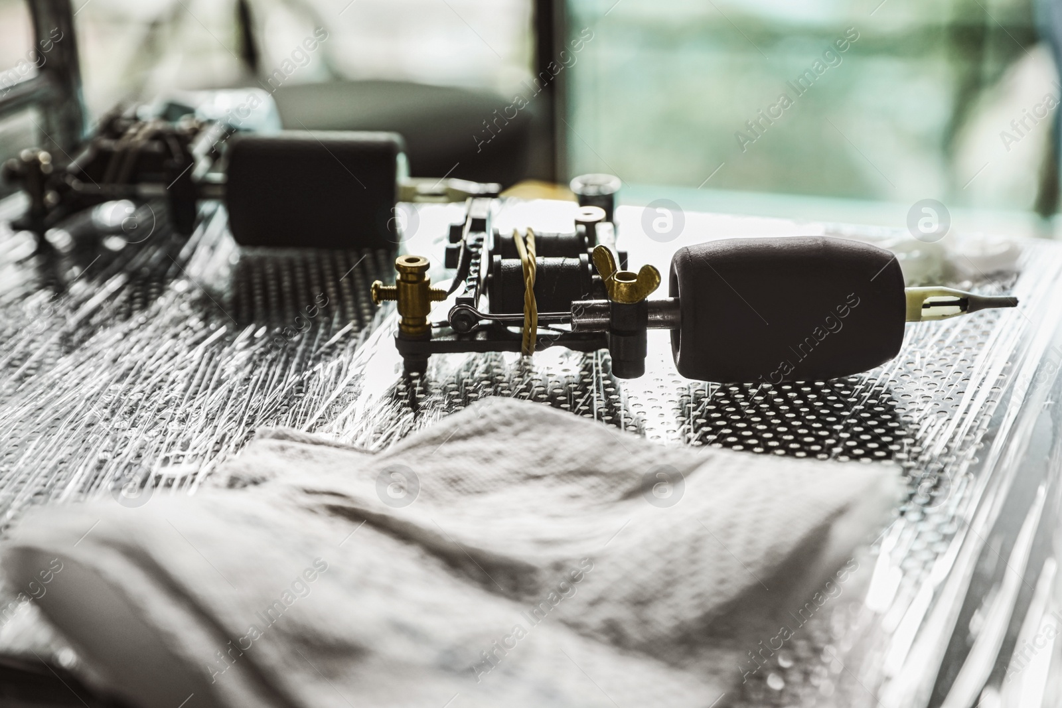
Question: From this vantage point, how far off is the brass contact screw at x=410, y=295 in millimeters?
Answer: 396 millimeters

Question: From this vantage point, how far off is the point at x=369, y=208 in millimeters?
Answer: 472 millimeters

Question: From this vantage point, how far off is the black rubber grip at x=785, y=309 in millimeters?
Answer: 374 millimeters

